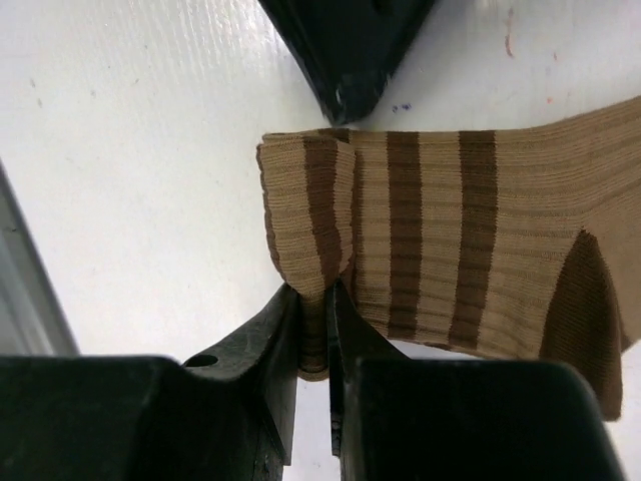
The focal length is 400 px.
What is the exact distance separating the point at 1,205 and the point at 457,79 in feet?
0.693

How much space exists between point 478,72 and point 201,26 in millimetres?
96

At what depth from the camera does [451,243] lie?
13.6 cm

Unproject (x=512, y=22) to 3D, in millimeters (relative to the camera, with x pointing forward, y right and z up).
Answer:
(118, 56, 65)

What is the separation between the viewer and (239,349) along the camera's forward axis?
0.082 metres

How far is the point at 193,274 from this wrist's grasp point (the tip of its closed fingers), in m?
0.060

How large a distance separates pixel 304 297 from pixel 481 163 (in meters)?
0.072

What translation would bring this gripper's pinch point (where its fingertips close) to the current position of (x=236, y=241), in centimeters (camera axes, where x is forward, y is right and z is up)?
(1.5, -3.3, 1.7)

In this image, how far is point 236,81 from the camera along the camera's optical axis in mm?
142

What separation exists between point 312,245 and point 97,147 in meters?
0.109

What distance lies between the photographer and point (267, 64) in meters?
0.138

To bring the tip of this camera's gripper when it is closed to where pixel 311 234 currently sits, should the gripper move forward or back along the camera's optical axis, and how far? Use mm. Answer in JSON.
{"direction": "back", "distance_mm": 27}

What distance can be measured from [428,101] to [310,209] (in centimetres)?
5.4

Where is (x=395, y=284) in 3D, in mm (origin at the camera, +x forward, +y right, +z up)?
(145, 24, -17)

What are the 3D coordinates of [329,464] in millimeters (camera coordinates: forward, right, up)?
(195, 0, -113)

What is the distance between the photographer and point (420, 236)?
0.138 m

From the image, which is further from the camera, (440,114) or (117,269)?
(117,269)

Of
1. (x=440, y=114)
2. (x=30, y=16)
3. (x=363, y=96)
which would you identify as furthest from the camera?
(x=30, y=16)

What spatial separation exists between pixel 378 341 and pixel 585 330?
85mm

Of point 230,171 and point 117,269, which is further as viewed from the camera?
point 117,269

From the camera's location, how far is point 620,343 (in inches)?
5.16

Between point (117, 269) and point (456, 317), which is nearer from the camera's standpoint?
point (456, 317)

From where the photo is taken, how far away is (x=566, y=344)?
131 millimetres

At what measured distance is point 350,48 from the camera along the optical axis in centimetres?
10.0

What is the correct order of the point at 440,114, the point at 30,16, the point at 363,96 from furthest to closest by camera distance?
the point at 30,16 > the point at 440,114 > the point at 363,96

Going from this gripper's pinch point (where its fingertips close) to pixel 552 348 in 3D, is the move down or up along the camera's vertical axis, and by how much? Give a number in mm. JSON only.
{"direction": "down", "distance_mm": 19}

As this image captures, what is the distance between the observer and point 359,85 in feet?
0.353
